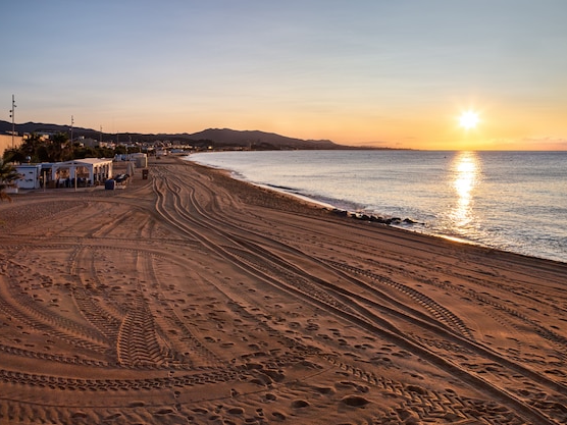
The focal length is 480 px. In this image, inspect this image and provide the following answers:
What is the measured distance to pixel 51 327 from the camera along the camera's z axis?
7040 millimetres

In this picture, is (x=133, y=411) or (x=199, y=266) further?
(x=199, y=266)

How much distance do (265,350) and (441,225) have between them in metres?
16.1

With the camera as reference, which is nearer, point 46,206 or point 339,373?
point 339,373

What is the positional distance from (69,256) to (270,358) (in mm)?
7389

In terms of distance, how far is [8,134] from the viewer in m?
42.6

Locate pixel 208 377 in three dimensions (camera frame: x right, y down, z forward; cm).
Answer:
(-88, 194, 567)

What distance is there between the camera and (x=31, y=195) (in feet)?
81.6

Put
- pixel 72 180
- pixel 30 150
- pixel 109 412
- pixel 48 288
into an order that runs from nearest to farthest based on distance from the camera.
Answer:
1. pixel 109 412
2. pixel 48 288
3. pixel 72 180
4. pixel 30 150

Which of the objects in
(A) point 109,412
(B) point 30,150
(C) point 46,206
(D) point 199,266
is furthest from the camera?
(B) point 30,150

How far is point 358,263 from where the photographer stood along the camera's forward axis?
12.1m

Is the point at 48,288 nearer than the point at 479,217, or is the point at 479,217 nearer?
the point at 48,288

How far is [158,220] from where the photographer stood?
17.9m

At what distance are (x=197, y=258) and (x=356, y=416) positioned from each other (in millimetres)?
7641

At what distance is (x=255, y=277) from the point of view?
10.3m

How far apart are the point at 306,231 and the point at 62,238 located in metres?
7.63

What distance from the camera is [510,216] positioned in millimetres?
24330

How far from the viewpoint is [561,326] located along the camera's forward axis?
803 centimetres

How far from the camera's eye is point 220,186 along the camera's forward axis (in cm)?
3495

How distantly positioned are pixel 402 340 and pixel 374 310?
4.49ft

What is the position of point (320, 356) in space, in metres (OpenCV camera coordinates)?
(0.49, 1.90, 6.38)

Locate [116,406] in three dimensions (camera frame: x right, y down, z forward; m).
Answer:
(-1.72, 2.00, 4.97)

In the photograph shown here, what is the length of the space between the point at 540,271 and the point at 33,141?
36.6 m
